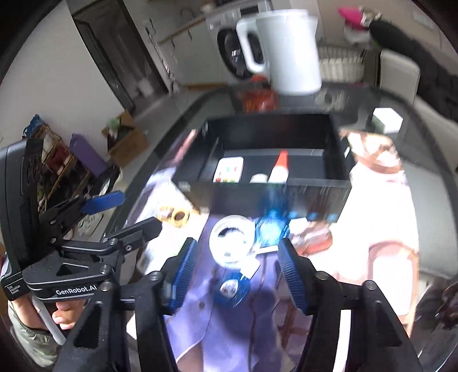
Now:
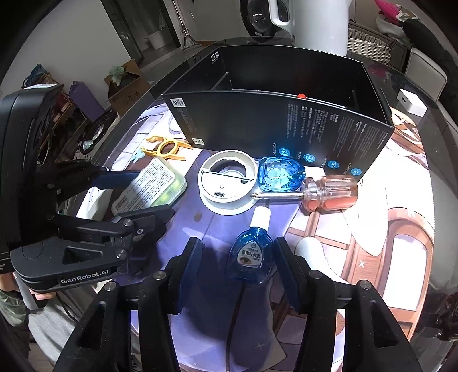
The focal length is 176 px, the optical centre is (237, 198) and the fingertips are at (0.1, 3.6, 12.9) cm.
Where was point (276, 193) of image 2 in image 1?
[269, 248]
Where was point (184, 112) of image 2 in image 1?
[189, 193]
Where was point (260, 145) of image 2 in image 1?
[253, 207]
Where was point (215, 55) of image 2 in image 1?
[205, 129]
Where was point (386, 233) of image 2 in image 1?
[367, 259]
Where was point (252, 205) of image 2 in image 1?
[253, 258]
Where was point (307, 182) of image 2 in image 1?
[292, 237]
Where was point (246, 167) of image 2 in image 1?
[244, 232]
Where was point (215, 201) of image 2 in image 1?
[225, 261]
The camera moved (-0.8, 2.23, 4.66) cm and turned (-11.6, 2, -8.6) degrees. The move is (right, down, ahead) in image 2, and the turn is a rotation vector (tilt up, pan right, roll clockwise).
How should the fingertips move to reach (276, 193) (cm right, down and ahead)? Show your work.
Match in image 1: (269, 248)
Lens distortion: too large to triangulate
Depth by eye ≈ 13.1 cm
Right of the camera = (x − centre x) × depth / focal length = (276 − 237) × 13.1 / 176 = 2.9 cm
Down from the camera = (y − centre y) × depth / focal length = (193 − 198) × 13.1 / 176 = -0.4 cm
From the fingertips = (right, down, depth) − fingertips = (2.9, -0.4, 13.1) − (0.1, 3.6, 12.9) = (2.8, -4.0, 0.2) cm
If I closed now, would that point be between the fingertips? no
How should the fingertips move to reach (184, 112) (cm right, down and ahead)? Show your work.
Match in image 1: (189, 193)
Lens distortion: too large to triangulate
Depth by eye ≈ 12.9 cm
Right of the camera ≈ -4.4 cm
Down from the camera ≈ -7.1 cm
From the fingertips = (right, down, depth) − fingertips = (-4.4, -7.1, 12.9) − (0.1, 3.6, 12.9) = (-4.5, -10.7, 0.0) cm
If I closed now, would that point be between the fingertips? no
